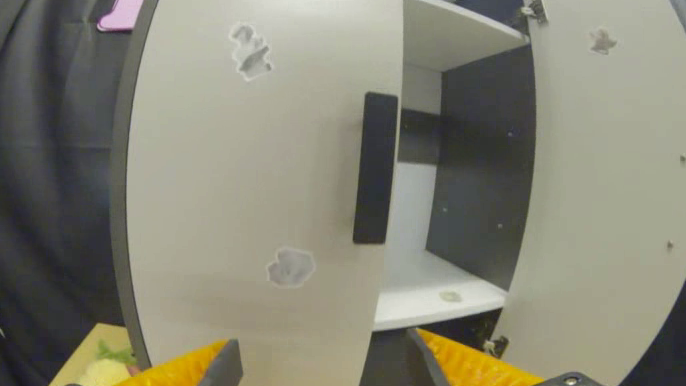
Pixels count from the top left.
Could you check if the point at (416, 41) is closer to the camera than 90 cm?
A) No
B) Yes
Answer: B) Yes
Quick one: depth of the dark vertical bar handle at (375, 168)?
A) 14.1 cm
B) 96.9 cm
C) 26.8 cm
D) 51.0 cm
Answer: C) 26.8 cm
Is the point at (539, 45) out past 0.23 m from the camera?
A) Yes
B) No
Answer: A) Yes
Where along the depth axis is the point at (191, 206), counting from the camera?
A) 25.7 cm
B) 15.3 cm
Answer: A) 25.7 cm
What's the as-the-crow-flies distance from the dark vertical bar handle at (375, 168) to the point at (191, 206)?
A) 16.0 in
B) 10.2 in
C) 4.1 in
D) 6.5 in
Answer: D) 6.5 in
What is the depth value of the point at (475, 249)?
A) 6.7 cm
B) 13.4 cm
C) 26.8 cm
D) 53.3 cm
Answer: D) 53.3 cm
